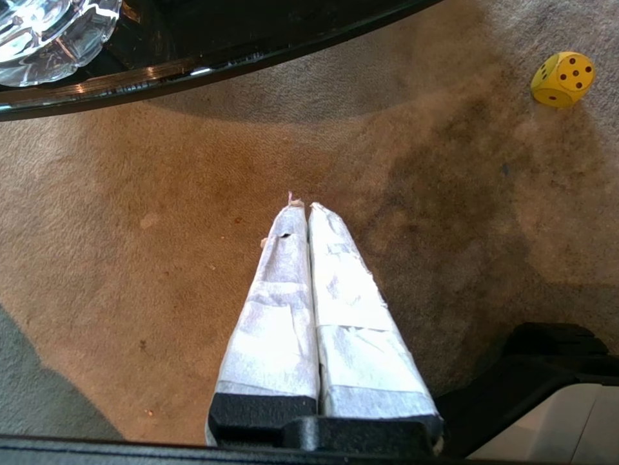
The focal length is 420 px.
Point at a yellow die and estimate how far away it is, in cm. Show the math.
Position in the image: (565, 76)
Endpoints: (543, 64), (583, 94)
Apparent size = √((583 - 543)² + (94 - 64)²) = 50 px
Real size ≈ 6.4 cm
Distance = focal length · real size / apparent size = 420 · 6.4 / 50 = 53.8 cm
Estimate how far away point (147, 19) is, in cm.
14.0
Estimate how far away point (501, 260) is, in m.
0.59
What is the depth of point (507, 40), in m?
0.58
